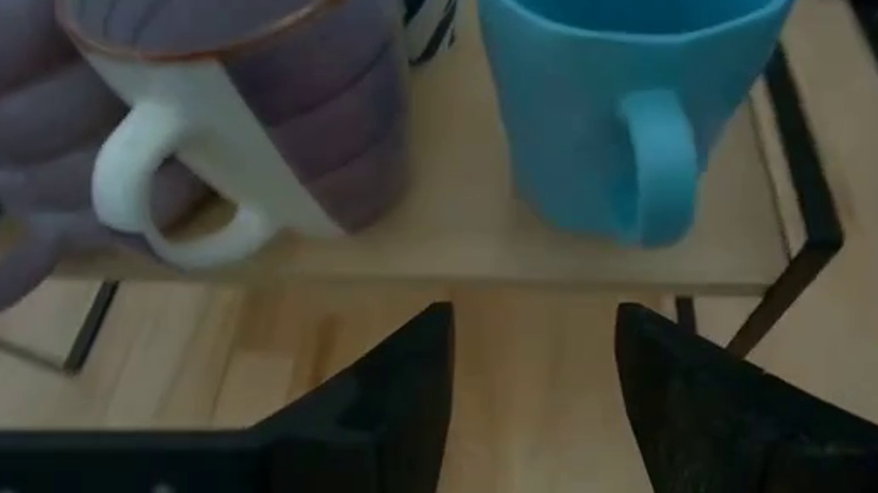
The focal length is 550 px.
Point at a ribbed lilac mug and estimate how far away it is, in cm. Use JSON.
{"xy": [205, 55], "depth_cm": 12.5}
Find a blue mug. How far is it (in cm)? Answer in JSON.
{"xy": [635, 12], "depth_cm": 18.2}
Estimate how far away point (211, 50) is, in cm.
12.5
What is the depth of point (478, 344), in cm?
34.5
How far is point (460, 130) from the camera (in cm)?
24.7
